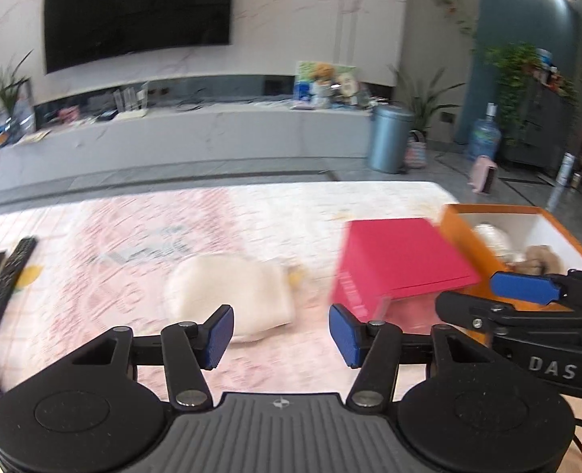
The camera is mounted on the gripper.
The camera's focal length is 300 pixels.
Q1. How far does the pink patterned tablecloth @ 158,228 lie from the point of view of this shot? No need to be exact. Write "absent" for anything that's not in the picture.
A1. Approximately 46 cm.

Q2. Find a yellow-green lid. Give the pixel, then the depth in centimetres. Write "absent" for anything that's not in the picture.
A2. absent

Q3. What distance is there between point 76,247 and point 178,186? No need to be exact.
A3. Approximately 108 cm.

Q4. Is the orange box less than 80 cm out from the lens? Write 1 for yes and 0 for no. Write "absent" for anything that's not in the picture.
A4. 1

